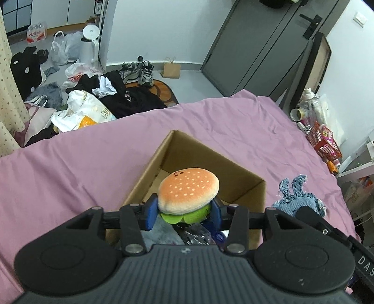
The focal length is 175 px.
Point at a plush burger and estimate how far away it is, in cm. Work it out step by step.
Position in the image: (188, 195)
Edge pixels: (157, 198), (217, 194)
Size in pixels = √((217 - 157)² + (198 - 194)²) = 60 px
Physical size ≈ 4.5 cm
Distance = focal length · physical size / size in pixels = 175 · 4.5 / 60 = 13.1 cm
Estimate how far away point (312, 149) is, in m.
0.489
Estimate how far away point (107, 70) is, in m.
0.981
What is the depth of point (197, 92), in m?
1.247
